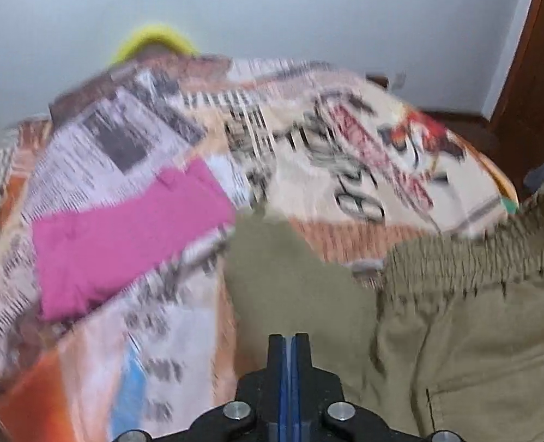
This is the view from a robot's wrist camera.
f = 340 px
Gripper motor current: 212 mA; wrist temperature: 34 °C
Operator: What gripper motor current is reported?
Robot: 212 mA
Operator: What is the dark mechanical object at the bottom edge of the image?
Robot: The robot's gripper
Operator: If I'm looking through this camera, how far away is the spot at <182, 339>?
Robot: 10.2 inches
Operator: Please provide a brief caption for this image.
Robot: Clothing laid on a patterned bed before a gripper
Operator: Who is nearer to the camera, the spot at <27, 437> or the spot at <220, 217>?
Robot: The spot at <27, 437>
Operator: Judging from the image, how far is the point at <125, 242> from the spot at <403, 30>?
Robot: 68.1 inches
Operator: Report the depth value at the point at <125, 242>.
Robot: 14.2 inches
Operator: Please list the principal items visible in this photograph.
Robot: Patterned bedding, a pink cloth, olive-khaki clothing, a gripper
